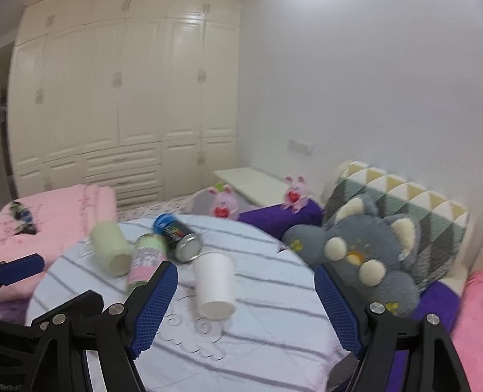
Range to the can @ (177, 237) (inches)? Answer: 15.4 inches
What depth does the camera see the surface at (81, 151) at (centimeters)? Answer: 154.3 centimeters
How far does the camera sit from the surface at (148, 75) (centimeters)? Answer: 162.4 centimeters
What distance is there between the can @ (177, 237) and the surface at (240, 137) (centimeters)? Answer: 192.9 centimeters
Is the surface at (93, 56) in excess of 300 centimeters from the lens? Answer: nope
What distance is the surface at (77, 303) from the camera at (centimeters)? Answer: 8.6 centimeters
